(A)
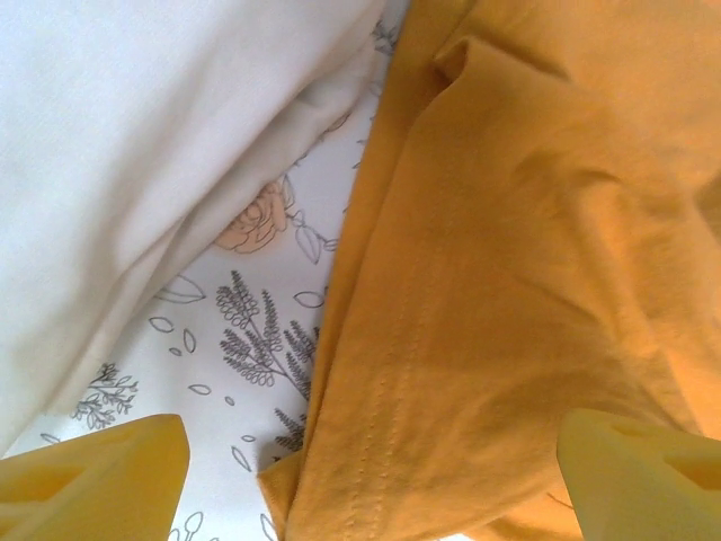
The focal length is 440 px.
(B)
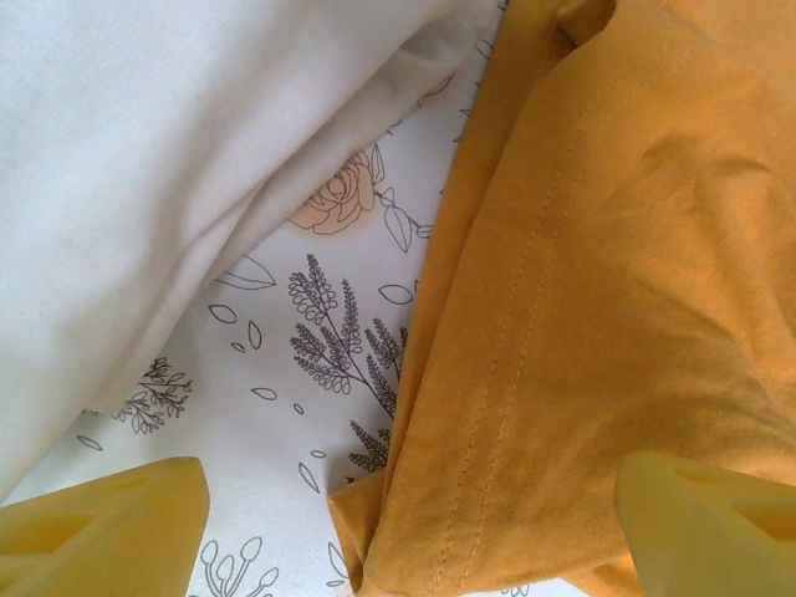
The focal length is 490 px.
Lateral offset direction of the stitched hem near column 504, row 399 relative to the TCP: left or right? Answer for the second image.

Right.

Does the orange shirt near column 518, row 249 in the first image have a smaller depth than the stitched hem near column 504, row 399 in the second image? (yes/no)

No.

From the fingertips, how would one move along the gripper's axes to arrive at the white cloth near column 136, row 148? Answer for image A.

Left: 4.6 cm, up: 5.6 cm and forward: 1.6 cm.

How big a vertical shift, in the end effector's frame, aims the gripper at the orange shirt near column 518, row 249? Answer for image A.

Up: 1.8 cm.

